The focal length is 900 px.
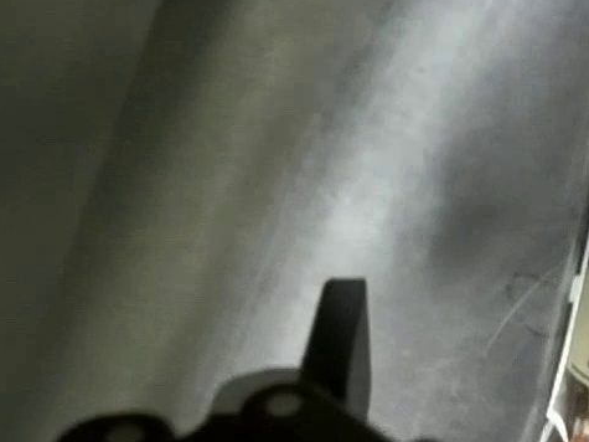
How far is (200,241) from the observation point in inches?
7.49

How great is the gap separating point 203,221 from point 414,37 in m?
0.06

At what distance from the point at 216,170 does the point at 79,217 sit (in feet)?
0.09

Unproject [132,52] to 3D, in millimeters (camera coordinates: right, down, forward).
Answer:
(-28, -29, 164)

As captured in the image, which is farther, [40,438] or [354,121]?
[40,438]

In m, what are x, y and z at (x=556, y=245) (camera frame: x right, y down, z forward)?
(0.054, 0.005, 0.181)

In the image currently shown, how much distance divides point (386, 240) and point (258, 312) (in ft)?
0.11

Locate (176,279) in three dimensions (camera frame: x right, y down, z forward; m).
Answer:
(-0.024, 0.012, 0.194)

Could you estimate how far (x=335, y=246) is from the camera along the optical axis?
0.624 ft

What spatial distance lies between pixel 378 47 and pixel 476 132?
25 millimetres

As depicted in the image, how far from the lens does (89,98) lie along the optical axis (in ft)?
0.54

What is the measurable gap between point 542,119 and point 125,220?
0.08 meters

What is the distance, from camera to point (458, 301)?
19.0 centimetres

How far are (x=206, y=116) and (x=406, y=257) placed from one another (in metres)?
0.05

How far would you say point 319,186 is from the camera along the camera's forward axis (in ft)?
0.61

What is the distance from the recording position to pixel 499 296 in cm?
18.8

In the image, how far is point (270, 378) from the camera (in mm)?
120

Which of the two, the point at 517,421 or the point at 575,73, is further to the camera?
the point at 517,421

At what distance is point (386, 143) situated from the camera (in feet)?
0.59

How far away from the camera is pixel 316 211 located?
0.19m
